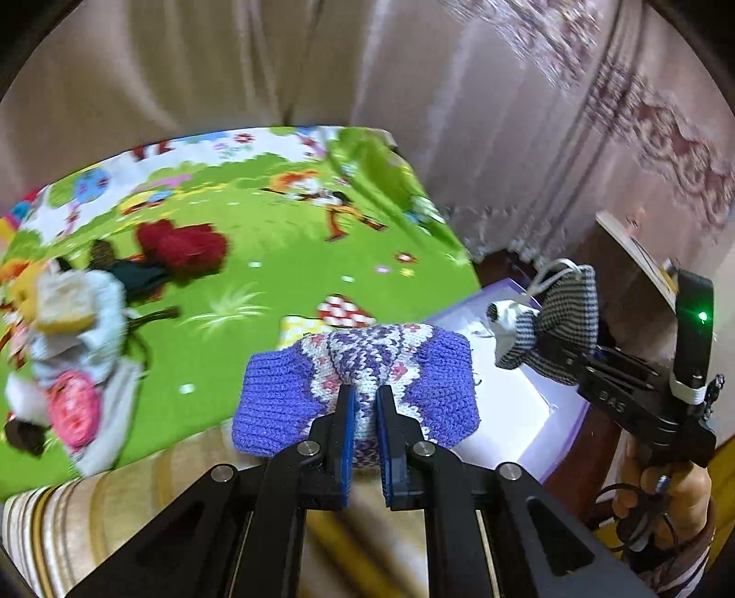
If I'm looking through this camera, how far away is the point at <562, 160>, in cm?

110 centimeters

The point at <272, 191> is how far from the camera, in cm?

47 centimeters

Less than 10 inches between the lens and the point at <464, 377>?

Yes

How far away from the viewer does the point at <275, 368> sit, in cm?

17 centimeters

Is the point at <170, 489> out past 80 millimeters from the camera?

Yes

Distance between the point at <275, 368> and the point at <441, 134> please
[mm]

829 millimeters

